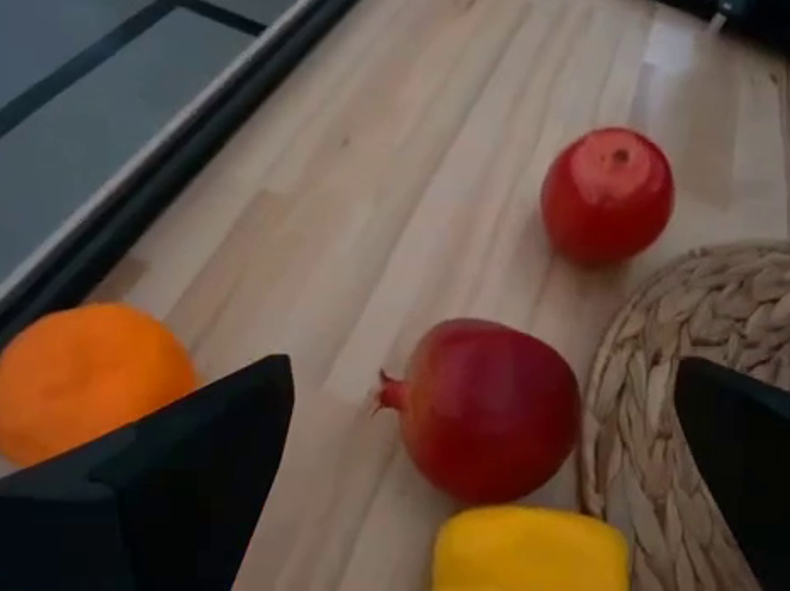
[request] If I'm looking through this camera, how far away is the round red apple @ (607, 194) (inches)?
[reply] 12.1 in
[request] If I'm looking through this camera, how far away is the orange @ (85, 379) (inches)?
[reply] 8.2 in
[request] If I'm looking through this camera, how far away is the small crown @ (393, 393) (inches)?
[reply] 9.2 in
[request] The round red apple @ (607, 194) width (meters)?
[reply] 0.076 m
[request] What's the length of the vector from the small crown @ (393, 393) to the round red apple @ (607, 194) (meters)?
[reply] 0.166 m
